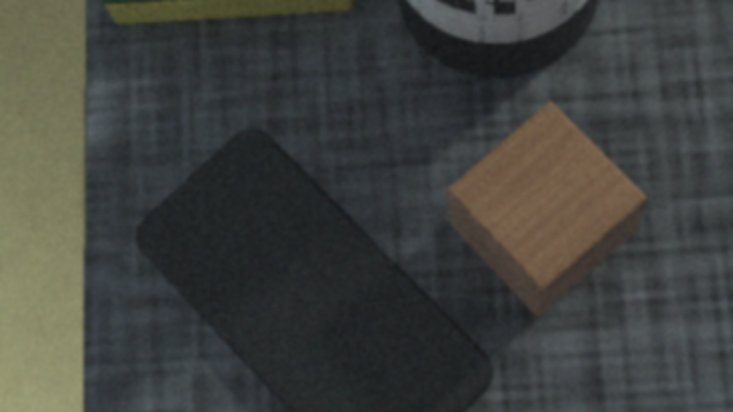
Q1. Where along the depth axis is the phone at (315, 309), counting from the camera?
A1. 58.4cm

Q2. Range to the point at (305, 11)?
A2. 62.6cm

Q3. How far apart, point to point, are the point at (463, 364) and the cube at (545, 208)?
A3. 7.6cm

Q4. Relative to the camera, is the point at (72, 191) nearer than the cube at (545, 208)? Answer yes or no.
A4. no

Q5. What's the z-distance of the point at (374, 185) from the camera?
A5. 60.5cm

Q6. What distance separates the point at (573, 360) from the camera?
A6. 57.7cm

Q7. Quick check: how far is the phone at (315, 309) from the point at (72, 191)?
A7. 73.0cm

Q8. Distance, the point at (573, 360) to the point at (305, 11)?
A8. 19.1cm

